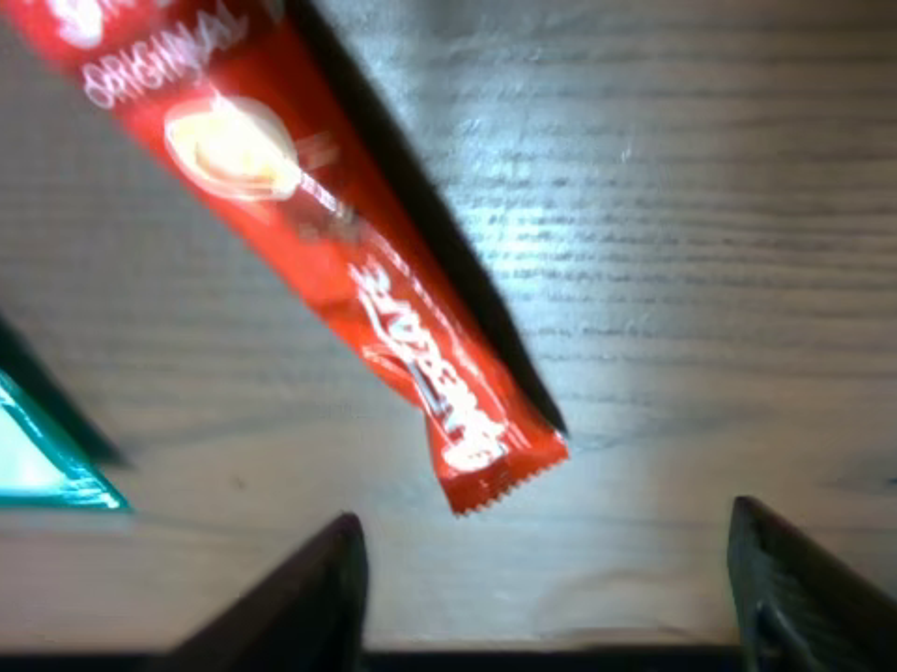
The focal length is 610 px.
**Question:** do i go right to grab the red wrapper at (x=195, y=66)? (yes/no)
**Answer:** No

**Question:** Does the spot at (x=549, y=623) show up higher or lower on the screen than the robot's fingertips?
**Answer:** Lower

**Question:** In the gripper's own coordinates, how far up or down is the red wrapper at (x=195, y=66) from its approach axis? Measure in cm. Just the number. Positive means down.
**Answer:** -7.0

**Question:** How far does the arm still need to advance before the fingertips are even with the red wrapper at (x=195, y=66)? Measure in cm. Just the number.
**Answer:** 0.8

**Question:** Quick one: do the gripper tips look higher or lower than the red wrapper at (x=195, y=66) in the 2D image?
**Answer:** Lower

